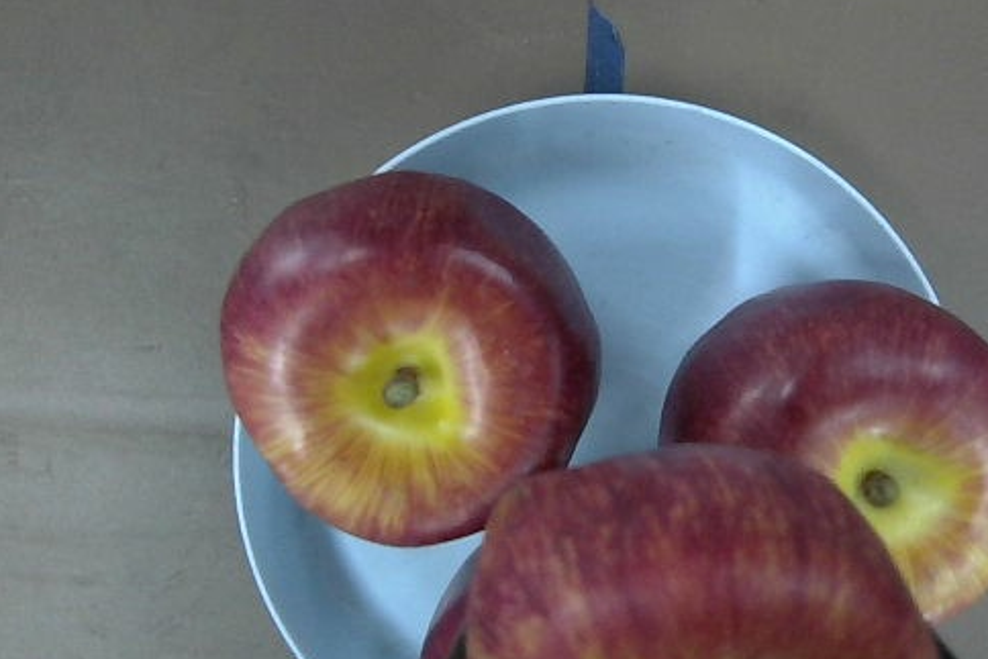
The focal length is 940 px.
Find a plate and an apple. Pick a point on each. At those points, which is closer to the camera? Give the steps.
Plate: pixel (682, 211), depth ≈ 24.2 cm
Apple: pixel (411, 333), depth ≈ 17.9 cm
Compare the depths: 17.9 < 24.2
Closer to the camera: apple
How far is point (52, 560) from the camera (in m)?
0.251
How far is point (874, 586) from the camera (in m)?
0.114
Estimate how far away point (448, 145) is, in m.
0.225
